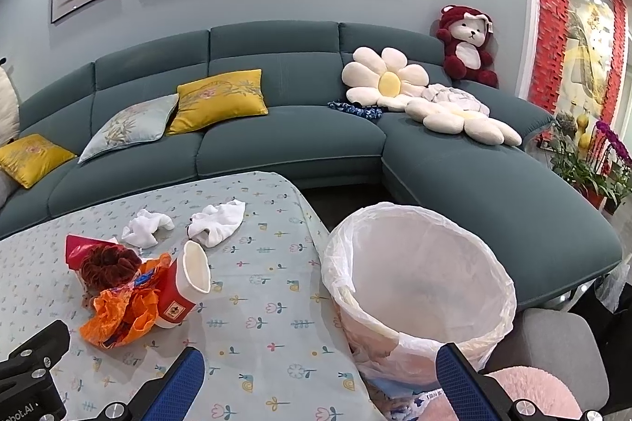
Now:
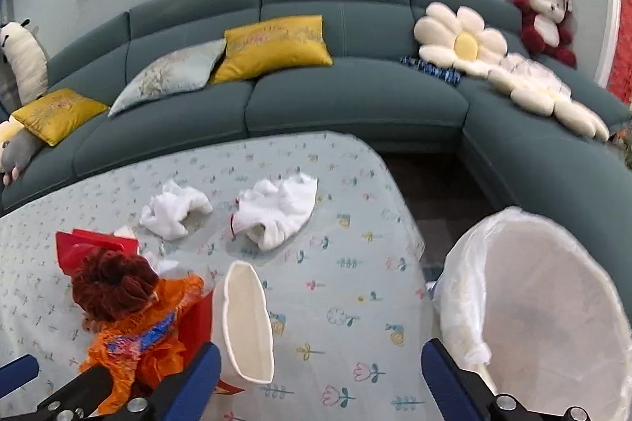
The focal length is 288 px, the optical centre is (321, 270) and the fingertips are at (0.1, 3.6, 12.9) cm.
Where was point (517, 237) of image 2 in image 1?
[395, 222]
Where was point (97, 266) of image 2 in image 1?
[100, 254]
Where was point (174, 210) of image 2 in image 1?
[148, 226]
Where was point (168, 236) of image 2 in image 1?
[144, 245]
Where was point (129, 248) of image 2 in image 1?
[120, 246]
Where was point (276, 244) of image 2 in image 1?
[217, 243]
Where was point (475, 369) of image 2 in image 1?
[339, 291]
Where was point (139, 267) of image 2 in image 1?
[128, 253]
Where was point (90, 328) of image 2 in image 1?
[88, 304]
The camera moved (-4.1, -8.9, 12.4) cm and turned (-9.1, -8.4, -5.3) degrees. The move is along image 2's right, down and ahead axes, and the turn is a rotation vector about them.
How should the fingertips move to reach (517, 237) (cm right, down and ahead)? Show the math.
In image 1: (395, 222)
Lens distortion: too large to triangulate
Depth by eye ≈ 26.5 cm
Right of the camera ≈ 21.9 cm
Down from the camera ≈ -3.7 cm
From the fingertips = (right, down, depth) − fingertips = (21.9, -3.7, 26.5) − (0.1, 3.6, 12.9) = (21.8, -7.3, 13.6) cm
Between the fingers? no
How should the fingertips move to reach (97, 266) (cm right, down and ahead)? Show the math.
In image 1: (100, 254)
Lens distortion: too large to triangulate
Depth by eye ≈ 18.9 cm
Right of the camera ≈ -19.1 cm
Down from the camera ≈ -0.3 cm
From the fingertips = (right, down, depth) − fingertips = (-19.1, -0.3, 18.9) − (0.1, 3.6, 12.9) = (-19.2, -3.9, 6.0) cm
Between the fingers? no
